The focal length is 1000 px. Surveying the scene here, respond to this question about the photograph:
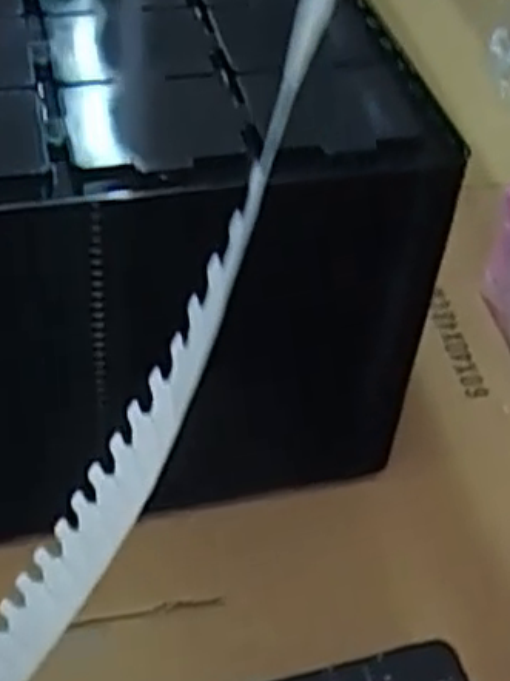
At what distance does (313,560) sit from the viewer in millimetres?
719

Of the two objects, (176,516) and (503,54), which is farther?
(503,54)

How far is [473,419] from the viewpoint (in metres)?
0.809

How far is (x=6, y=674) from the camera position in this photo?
1.557 ft

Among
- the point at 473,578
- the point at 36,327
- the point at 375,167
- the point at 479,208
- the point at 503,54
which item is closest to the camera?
the point at 375,167

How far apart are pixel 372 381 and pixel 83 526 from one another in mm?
312

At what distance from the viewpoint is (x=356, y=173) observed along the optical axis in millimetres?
538

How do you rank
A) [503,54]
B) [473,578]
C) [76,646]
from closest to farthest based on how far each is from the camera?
[76,646] < [473,578] < [503,54]

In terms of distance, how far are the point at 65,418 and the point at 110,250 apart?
14.8 cm

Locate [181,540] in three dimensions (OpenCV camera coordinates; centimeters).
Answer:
(-4.9, 13.3, 69.6)

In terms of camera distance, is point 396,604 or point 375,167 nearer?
point 375,167

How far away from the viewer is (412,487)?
2.487 ft

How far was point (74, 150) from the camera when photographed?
539 millimetres

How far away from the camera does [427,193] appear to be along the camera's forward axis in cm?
56.6

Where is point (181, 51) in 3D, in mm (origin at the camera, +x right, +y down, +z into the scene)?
(-45, -177, 602)

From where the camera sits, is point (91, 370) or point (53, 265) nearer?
point (53, 265)

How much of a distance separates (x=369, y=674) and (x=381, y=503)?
0.211 metres

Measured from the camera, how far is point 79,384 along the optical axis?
63.4cm

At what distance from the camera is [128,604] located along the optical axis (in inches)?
26.48

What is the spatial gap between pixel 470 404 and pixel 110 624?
1.092 ft

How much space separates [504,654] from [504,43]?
2.446ft

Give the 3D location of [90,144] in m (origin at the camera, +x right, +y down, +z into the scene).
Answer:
(-0.089, -0.107, 0.539)

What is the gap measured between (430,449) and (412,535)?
7.7cm
